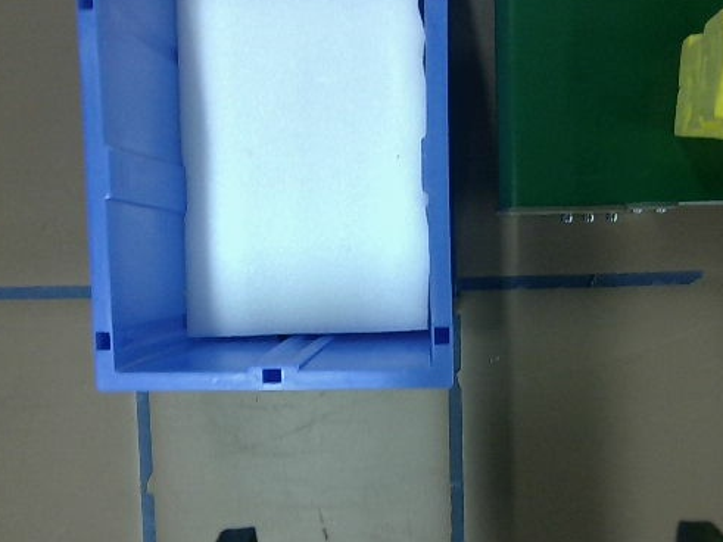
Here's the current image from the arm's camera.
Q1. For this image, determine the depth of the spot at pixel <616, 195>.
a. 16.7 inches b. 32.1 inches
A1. a

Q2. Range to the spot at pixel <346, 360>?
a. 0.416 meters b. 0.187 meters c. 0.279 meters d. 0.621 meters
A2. a

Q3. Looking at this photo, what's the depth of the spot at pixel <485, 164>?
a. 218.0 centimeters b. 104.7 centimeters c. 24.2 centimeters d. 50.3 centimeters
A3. d

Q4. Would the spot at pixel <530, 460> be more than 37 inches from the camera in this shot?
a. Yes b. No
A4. b

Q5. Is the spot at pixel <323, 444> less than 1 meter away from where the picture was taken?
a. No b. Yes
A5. b

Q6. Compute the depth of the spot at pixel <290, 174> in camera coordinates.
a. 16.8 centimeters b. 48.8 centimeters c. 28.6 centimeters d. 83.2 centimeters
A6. b

